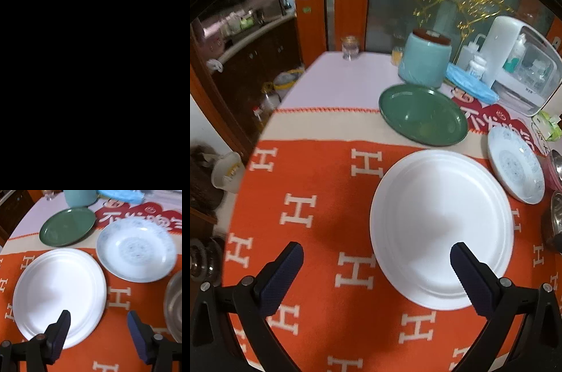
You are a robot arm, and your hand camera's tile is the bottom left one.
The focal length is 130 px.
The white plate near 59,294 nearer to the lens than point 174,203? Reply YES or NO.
YES
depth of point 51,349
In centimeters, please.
roughly 6.9 centimeters
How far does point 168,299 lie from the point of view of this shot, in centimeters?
roughly 16.8 centimeters
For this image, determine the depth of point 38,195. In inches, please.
roughly 22.1 inches
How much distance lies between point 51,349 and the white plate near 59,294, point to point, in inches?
roughly 7.8 inches
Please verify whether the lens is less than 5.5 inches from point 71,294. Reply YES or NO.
NO
